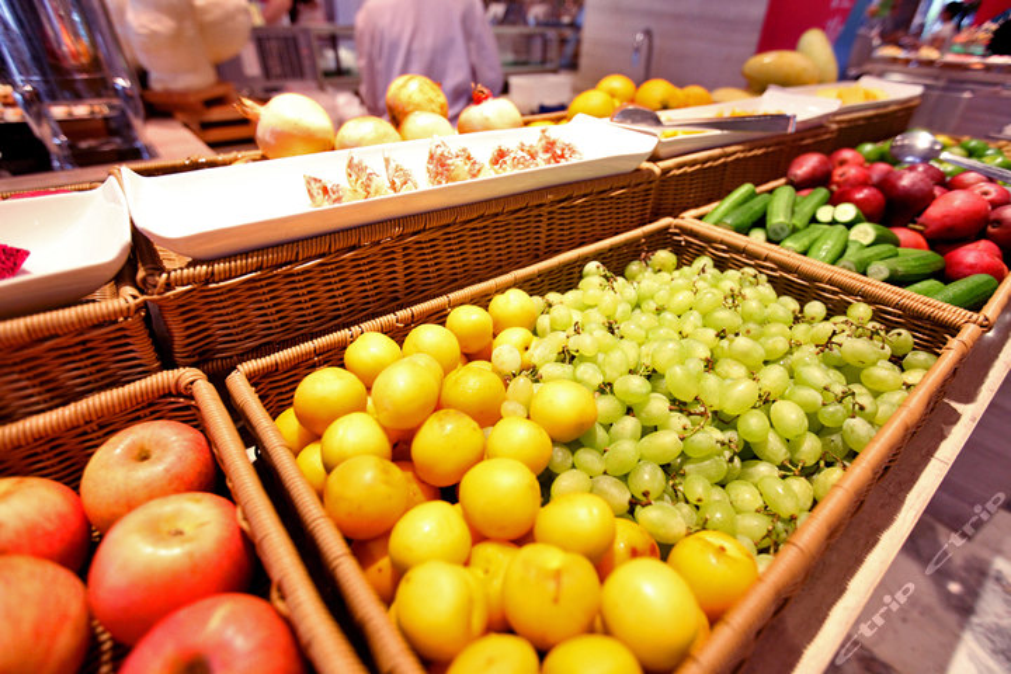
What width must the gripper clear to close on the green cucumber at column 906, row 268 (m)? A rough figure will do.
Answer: 0.03 m
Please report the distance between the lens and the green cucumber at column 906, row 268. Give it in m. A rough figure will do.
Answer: 0.59 m
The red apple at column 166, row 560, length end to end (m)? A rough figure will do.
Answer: 0.09 m
